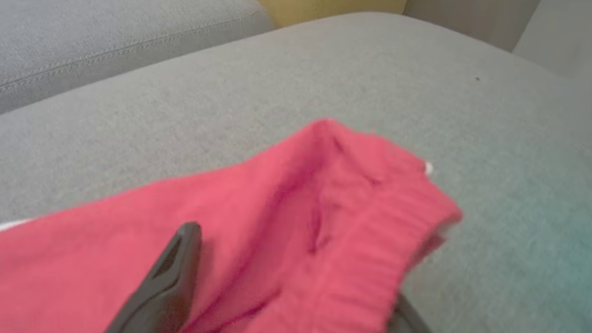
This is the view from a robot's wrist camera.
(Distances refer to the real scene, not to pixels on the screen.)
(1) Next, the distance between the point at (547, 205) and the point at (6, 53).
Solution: 0.525 metres
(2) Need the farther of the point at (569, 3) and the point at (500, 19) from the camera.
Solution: the point at (569, 3)
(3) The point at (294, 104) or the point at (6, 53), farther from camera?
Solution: the point at (6, 53)
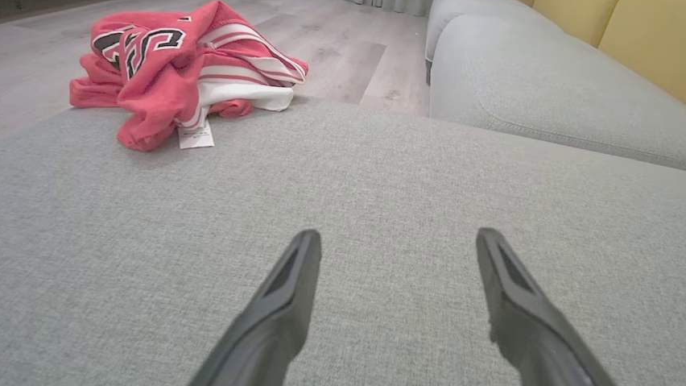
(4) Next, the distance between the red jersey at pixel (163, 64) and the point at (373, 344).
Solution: 0.267 metres
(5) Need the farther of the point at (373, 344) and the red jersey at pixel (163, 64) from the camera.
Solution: the red jersey at pixel (163, 64)
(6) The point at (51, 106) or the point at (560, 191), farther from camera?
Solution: the point at (51, 106)
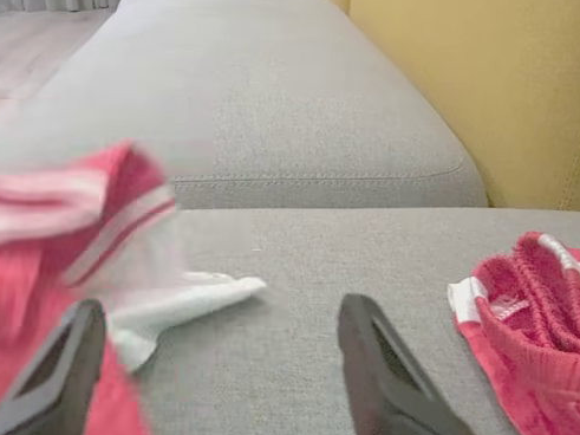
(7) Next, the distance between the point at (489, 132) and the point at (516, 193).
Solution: 0.085 metres
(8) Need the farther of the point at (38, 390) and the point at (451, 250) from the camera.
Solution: the point at (451, 250)
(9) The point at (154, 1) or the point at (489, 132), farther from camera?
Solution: the point at (154, 1)
